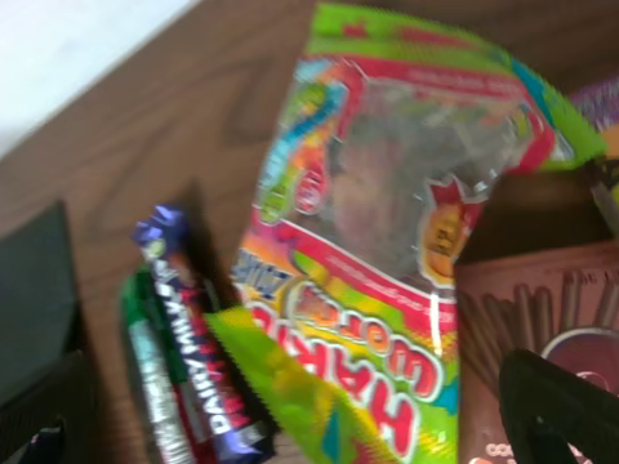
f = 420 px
Query: Is point [34, 23] less than 400 mm away from where the picture was taken? True or false?
Result: true
Query: Distance from point [423, 117] to point [575, 289], in mm? Number only.
Result: 74
Query: Which sits further from the lens, point [58, 178] or point [548, 79]?
Result: point [58, 178]
Query: How far away from the viewer does point [116, 134] sit, in mm? Number only.
Result: 282
Query: How far does point [299, 377] lie from the point of view of this shot, in mm? Number only.
Result: 173
Query: Judge whether point [575, 289] lies more than 300 mm away from the camera. True or false?
Result: false
Query: Find the depth of point [423, 117]. Give it in mm. Number only.
Result: 144
Query: Determine the distance from point [548, 79] to point [299, 377]. Give it in mm. Number only.
Result: 155
